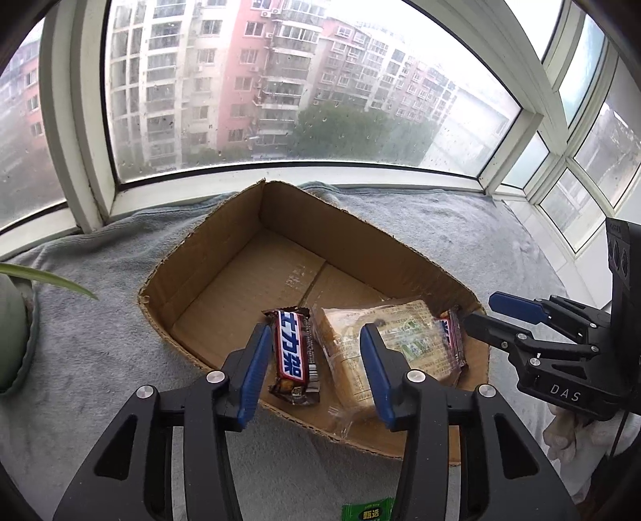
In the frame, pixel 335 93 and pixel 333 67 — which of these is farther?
pixel 335 93

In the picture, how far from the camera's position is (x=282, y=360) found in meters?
0.16

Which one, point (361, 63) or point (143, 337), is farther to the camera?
point (361, 63)

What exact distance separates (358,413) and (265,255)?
0.17m

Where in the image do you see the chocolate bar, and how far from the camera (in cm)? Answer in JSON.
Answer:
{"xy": [294, 354], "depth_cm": 16.9}

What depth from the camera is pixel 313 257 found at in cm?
25.5

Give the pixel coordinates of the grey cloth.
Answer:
[100,360]

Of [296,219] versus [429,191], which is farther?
[429,191]

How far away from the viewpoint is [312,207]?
0.755ft

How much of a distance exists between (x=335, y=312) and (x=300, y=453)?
115 mm

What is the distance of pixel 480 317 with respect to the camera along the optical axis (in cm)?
13.9

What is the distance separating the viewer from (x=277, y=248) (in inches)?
9.82

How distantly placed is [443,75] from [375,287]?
36.6 centimetres

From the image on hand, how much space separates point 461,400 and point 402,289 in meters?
0.18

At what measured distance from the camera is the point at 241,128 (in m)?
0.25

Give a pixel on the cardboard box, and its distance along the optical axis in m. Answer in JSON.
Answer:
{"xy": [224, 232], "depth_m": 0.200}

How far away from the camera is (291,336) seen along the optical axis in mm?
176

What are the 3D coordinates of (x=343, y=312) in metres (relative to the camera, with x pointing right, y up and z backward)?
(0.021, -0.036, -0.188)

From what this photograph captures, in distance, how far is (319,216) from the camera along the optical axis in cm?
23.4

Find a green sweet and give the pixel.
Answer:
(366, 513)

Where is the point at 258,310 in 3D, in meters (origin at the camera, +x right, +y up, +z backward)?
(-0.049, -0.038, -0.204)
